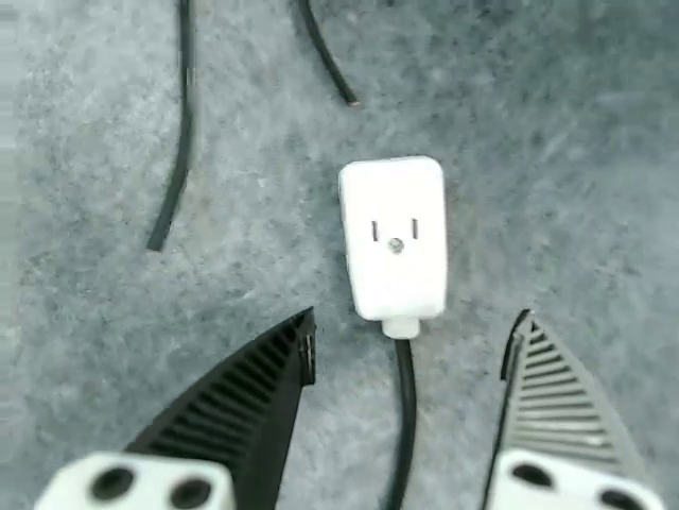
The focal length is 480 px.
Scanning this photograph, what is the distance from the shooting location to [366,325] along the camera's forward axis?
0.17 meters

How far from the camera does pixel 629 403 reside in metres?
0.16

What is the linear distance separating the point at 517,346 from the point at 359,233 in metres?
0.06

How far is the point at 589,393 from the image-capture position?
9.1 centimetres

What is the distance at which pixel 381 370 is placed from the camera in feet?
0.56

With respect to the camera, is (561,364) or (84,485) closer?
(84,485)

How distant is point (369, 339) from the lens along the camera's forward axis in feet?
0.56

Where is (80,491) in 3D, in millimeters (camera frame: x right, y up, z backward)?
(-37, -34, -69)

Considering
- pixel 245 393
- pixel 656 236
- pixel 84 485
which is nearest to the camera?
pixel 84 485

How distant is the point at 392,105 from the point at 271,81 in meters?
0.04

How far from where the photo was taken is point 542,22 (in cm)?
14.7

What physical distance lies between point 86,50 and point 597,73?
0.18m

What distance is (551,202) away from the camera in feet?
0.51

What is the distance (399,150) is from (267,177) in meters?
0.05

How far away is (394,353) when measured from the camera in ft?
0.56

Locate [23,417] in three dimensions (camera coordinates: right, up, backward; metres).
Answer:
(-0.135, -0.069, -0.205)
